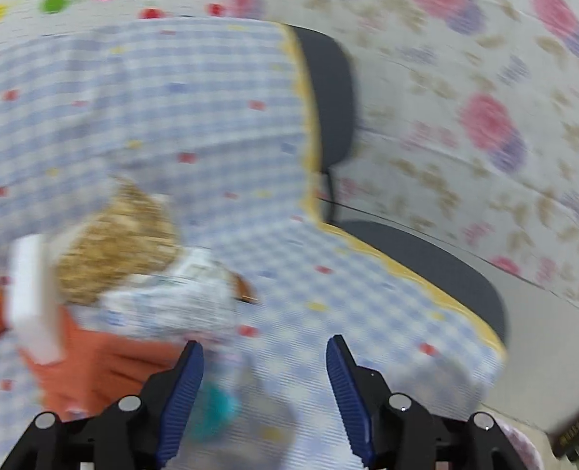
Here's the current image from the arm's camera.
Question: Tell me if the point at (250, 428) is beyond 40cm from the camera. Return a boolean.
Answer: false

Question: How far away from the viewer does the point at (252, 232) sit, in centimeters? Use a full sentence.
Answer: Along the camera's viewing axis, the point at (252, 232) is 45.9cm out.

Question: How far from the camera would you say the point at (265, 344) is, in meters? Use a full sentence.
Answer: The point at (265, 344) has a depth from the camera of 0.248m.

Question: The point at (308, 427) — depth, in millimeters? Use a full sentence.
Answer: Measured from the camera, the point at (308, 427) is 175mm away.

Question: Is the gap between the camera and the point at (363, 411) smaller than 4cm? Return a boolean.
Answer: false

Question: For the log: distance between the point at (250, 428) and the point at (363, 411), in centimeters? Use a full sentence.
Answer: The Euclidean distance from the point at (250, 428) to the point at (363, 411) measures 13.1cm.

